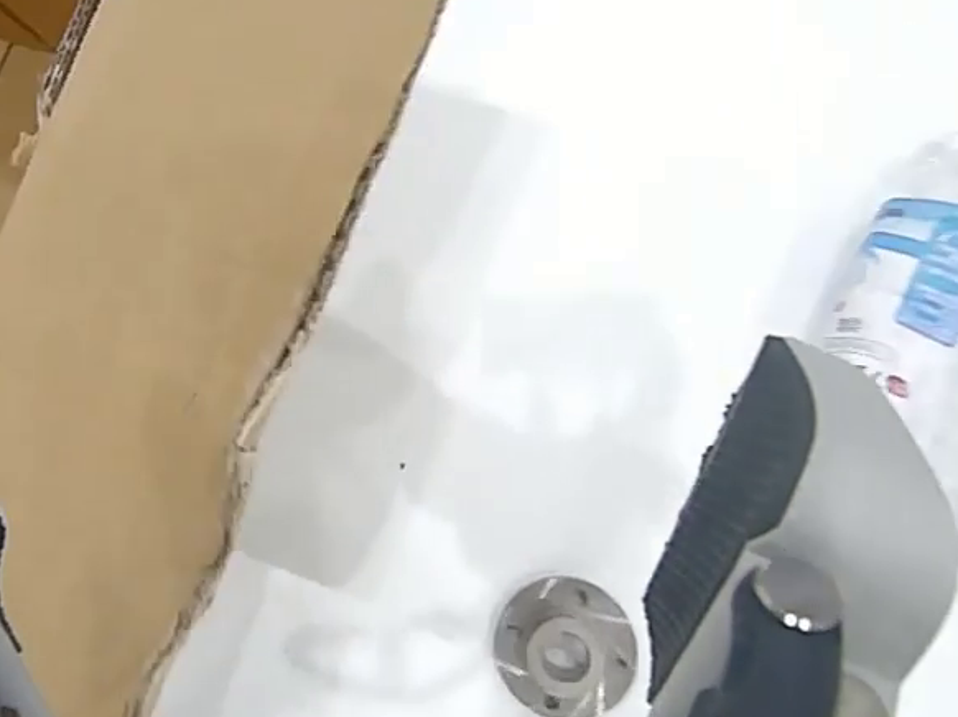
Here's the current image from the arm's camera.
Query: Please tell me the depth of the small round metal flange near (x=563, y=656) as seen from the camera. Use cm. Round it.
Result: 32 cm from the camera.
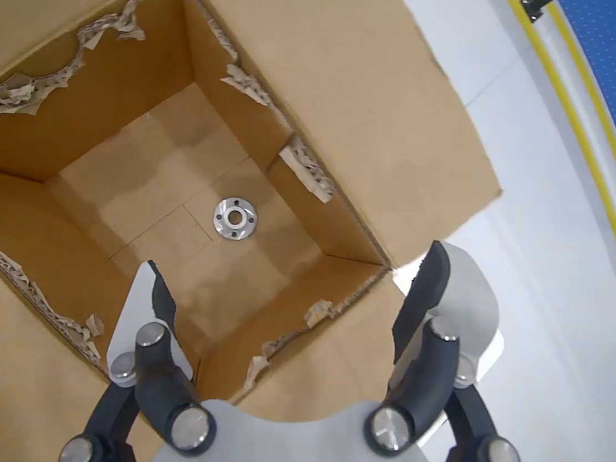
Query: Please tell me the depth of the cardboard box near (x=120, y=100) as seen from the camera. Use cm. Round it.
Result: 27 cm from the camera.
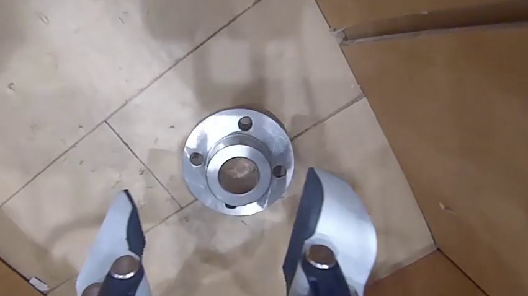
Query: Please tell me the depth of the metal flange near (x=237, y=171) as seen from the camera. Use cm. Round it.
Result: 15 cm from the camera.
